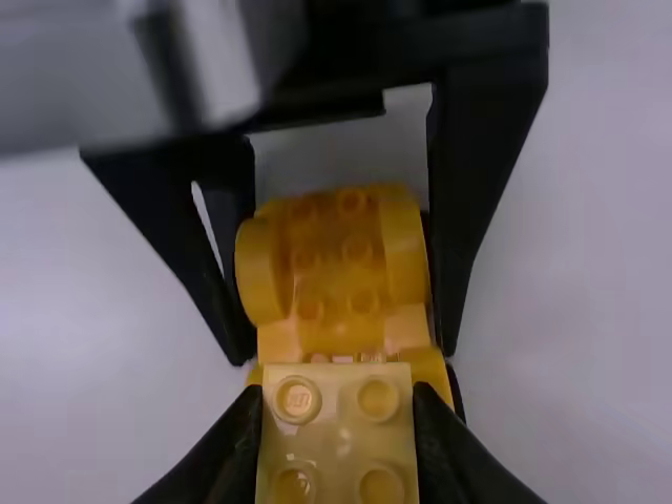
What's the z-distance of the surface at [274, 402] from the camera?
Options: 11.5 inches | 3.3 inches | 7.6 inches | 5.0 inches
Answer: 3.3 inches
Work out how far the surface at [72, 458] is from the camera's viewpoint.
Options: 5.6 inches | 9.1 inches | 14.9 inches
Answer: 5.6 inches
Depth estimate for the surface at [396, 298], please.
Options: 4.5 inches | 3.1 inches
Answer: 4.5 inches
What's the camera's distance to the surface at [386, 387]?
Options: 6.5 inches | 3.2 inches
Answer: 3.2 inches
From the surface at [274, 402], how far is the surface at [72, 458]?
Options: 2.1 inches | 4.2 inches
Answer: 4.2 inches
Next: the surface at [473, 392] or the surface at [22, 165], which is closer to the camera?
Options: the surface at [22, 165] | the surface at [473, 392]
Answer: the surface at [473, 392]
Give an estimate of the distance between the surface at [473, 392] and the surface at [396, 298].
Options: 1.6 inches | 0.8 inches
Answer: 1.6 inches
